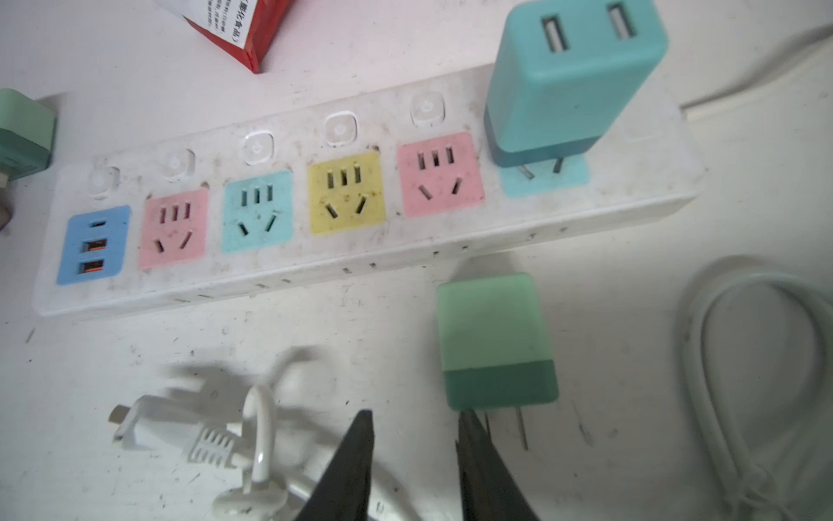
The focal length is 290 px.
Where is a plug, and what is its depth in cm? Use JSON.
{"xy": [496, 348], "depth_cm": 10.9}
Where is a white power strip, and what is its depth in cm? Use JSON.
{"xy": [643, 161], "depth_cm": 11.6}
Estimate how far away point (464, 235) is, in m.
0.118
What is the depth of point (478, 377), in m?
0.108
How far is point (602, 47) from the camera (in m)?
0.077
